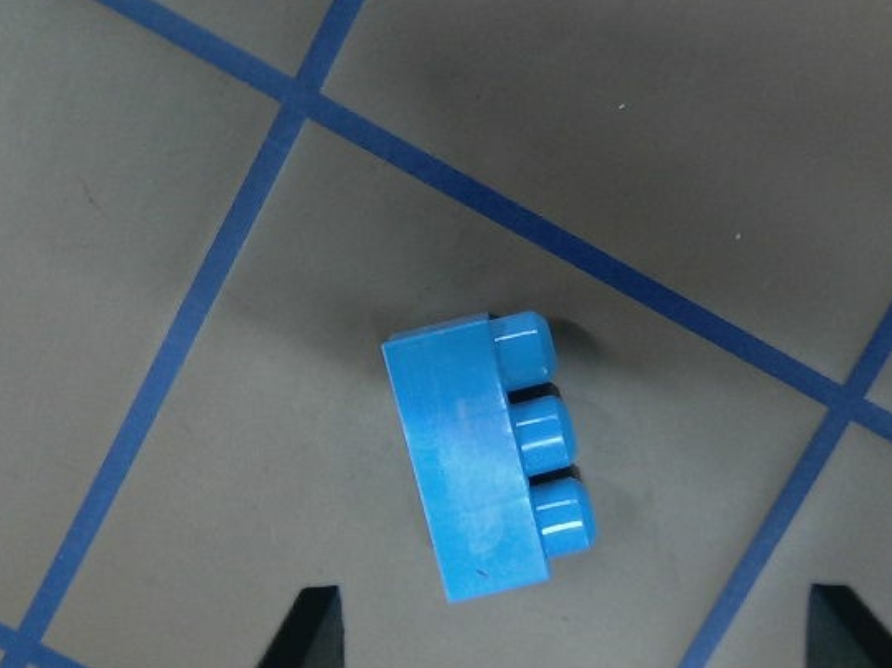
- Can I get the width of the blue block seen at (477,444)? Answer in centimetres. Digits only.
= 5.6
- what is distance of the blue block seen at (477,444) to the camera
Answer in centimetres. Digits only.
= 26.1
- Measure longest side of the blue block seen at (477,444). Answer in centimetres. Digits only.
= 9.6
